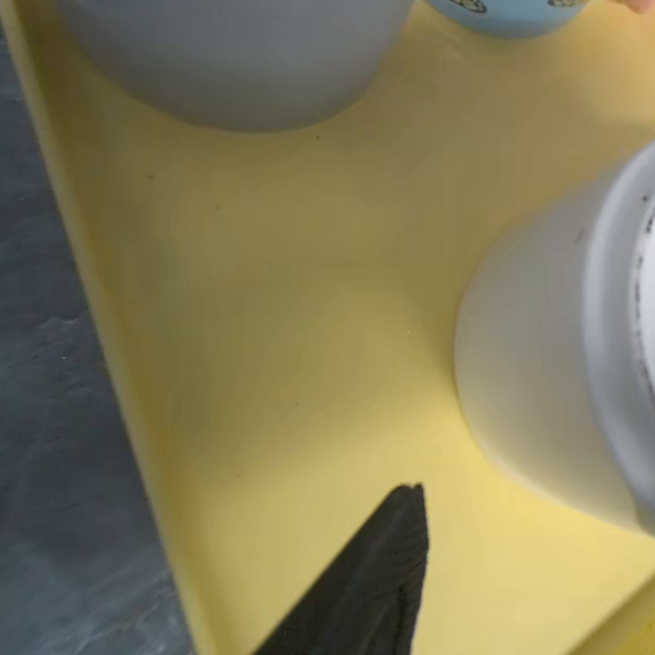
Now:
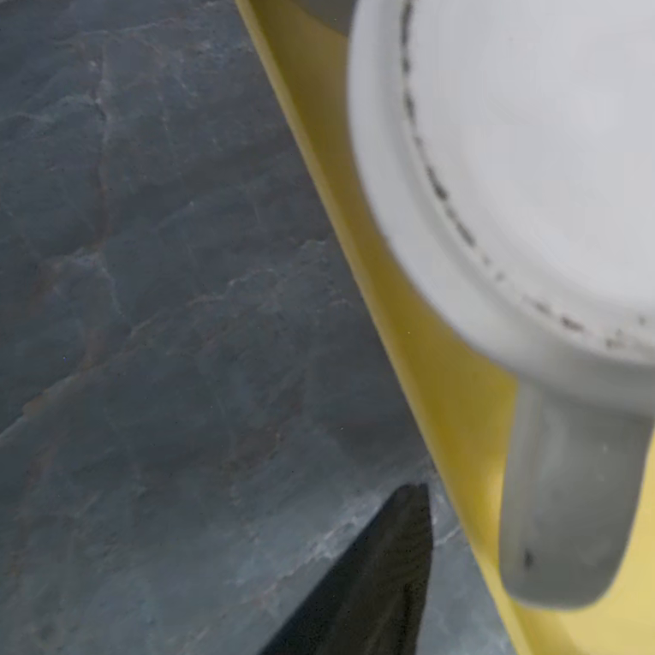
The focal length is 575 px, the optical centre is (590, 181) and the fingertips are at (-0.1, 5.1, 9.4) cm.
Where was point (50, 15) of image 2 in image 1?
out of view
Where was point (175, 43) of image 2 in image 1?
out of view
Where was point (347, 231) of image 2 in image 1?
[108, 311]
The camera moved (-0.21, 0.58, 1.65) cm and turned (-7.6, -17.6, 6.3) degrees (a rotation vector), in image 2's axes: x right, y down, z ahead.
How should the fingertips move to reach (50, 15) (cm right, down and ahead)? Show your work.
Match in image 1: out of view, so can't triangulate
Depth ≈ 13.7 cm
Right of the camera ≈ -12.9 cm
Down from the camera ≈ -3.7 cm
From the fingertips = (right, down, depth) − fingertips = (-12.9, -3.7, 13.7) − (-0.1, 5.1, 9.4) = (-12.8, -8.8, 4.3) cm
Between the fingers? no
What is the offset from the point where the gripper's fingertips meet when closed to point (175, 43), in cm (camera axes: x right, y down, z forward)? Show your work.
Match in image 1: out of view, so can't triangulate
Depth ≈ 14.2 cm
Right of the camera ≈ -10.3 cm
Down from the camera ≈ -3.2 cm
From the fingertips = (right, down, depth) − fingertips = (-10.3, -3.2, 14.2) − (-0.1, 5.1, 9.4) = (-10.2, -8.3, 4.8) cm
Between the fingers? no
